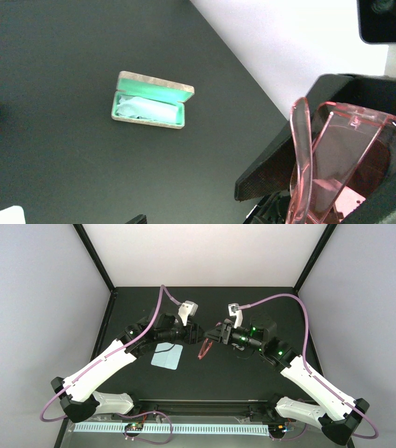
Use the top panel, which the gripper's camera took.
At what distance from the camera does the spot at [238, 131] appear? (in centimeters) Roughly 56.5 centimeters.
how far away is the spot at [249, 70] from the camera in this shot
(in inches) I'd estimate 31.0 inches.
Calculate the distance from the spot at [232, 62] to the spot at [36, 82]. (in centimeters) Somewhere around 53.9 centimeters.
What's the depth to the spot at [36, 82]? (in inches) 15.6 inches from the camera.
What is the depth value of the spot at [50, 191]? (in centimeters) Looks like 33.0 centimeters.
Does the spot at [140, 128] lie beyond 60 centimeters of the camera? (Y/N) N
